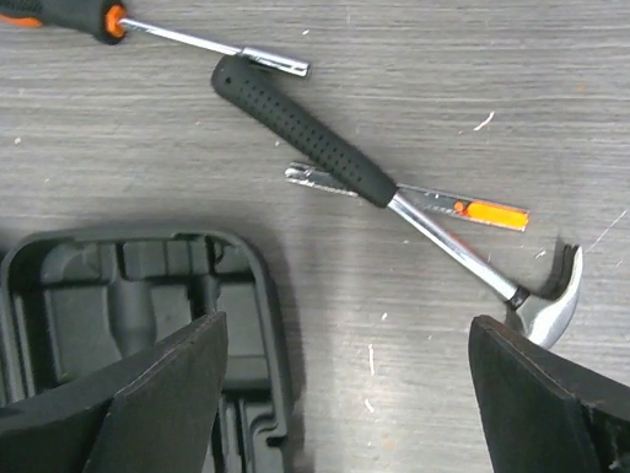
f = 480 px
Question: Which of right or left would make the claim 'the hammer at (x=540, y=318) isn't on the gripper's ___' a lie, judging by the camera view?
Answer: Right.

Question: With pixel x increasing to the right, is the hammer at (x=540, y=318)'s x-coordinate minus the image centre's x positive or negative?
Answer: Positive.

